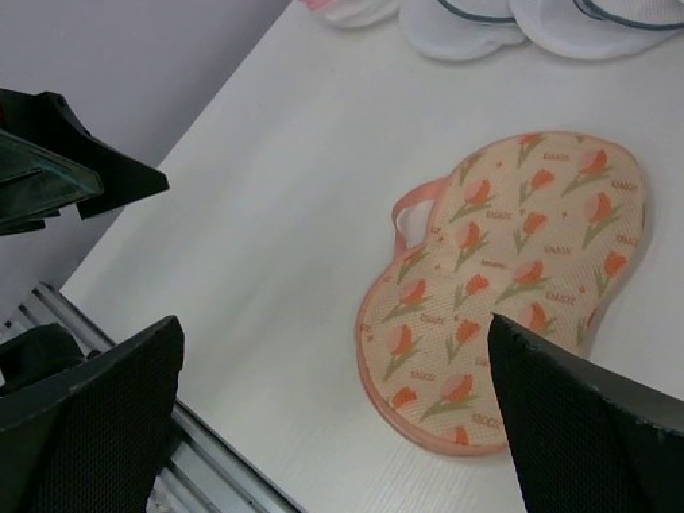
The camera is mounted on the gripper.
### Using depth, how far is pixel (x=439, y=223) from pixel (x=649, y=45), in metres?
I'd say 0.299 metres.

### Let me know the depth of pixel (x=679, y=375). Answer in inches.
That's 15.6 inches.

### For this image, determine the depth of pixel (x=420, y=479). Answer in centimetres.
Around 43.6 centimetres.

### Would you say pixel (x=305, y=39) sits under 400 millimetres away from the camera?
No

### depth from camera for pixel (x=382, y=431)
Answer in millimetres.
470 millimetres.

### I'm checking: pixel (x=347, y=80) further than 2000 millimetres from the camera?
No

